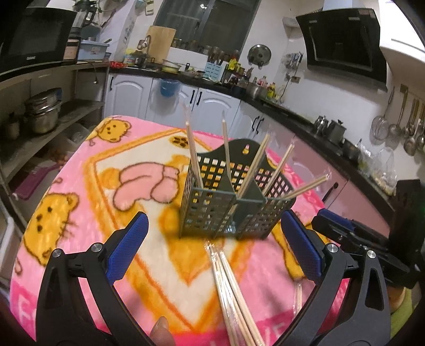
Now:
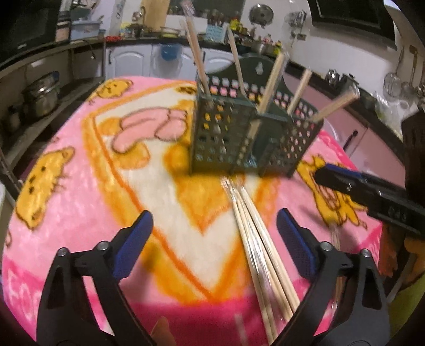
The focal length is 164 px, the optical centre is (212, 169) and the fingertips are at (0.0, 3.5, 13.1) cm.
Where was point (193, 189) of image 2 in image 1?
[182, 250]
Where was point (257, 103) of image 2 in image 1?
[241, 178]
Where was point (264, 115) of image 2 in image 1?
[242, 200]
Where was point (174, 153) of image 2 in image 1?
[167, 216]
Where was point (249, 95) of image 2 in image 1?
[235, 173]
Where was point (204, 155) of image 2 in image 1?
[192, 224]
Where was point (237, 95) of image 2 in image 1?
[223, 175]
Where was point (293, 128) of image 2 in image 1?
[267, 206]
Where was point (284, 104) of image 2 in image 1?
[265, 179]
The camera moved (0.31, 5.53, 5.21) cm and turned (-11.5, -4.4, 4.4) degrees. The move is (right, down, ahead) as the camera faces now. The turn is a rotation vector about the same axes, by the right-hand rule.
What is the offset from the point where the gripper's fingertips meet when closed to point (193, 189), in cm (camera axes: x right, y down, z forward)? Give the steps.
In image 1: (182, 250)
Lens distortion: too large to triangulate
Depth by eye: about 20.2 cm
Right of the camera = (x - centre x) * depth / focal length = (193 - 212) * 20.2 / 164 = -2.3 cm
Down from the camera = (y - centre y) * depth / focal length = (189 - 169) * 20.2 / 164 = 2.5 cm
From the fingertips = (right, down, depth) - fingertips = (-2.3, 2.5, 20.2) - (0.0, 3.5, 13.1) = (-2.3, -1.0, 7.1) cm
If I closed now, would that point be between the fingertips? no
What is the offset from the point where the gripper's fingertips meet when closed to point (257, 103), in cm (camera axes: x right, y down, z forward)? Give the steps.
In image 1: (241, 178)
Lens distortion: too large to triangulate
Depth by eye: about 23.3 cm
Right of the camera: about 7.0 cm
Down from the camera: about -10.3 cm
From the fingertips = (right, down, depth) - fingertips = (7.0, -10.3, 23.3) - (0.0, 3.5, 13.1) = (7.0, -13.8, 10.2) cm
If I closed now, would that point be between the fingertips? no
